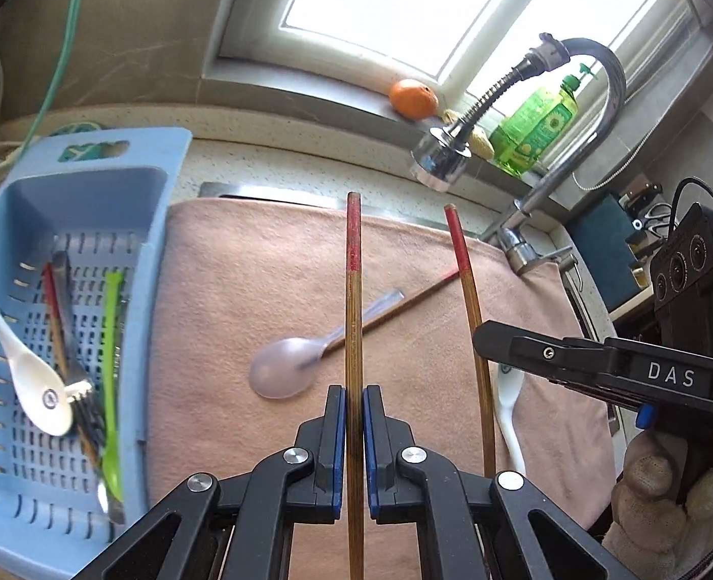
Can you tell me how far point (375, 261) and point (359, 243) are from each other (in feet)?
0.472

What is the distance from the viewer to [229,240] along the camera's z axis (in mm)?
235

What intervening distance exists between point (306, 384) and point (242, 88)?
1.177ft

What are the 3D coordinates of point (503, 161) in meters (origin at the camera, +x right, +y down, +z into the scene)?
(0.281, -0.251, 0.516)

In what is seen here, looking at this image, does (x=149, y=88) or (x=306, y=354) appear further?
(x=149, y=88)

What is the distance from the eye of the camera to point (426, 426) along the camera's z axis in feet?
0.715

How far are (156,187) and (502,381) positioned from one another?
0.340 m

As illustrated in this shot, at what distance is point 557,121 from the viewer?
41.7 centimetres

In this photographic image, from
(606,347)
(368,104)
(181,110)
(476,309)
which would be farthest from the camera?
(368,104)

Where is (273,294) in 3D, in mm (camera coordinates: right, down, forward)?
(-62, 3, 226)

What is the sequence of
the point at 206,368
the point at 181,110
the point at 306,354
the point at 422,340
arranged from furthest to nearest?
the point at 181,110
the point at 422,340
the point at 306,354
the point at 206,368

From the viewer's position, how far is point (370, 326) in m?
0.246

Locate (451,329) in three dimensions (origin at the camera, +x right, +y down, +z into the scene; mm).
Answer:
(89, 36, 282)

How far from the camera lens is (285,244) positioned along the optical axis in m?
0.257

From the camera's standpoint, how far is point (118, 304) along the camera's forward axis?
18.9 cm

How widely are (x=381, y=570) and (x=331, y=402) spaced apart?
149mm

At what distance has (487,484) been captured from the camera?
0.066 meters

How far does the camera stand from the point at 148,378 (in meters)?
0.157

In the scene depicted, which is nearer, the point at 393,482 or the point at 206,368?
the point at 393,482

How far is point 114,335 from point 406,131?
17.31 inches

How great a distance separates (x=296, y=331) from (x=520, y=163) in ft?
1.772

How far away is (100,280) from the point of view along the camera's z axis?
7.64 inches

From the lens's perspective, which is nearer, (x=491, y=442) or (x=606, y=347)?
(x=606, y=347)
